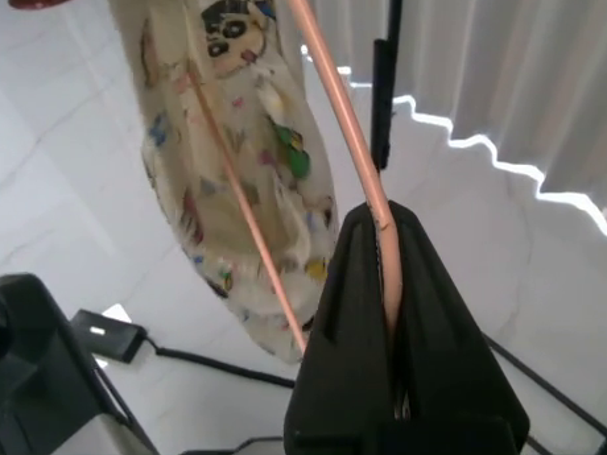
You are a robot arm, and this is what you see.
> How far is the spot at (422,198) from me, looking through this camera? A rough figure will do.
~5 feet.
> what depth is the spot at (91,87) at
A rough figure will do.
~6 feet.
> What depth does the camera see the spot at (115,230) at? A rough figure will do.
~5 feet.
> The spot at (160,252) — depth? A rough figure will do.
~5 feet.
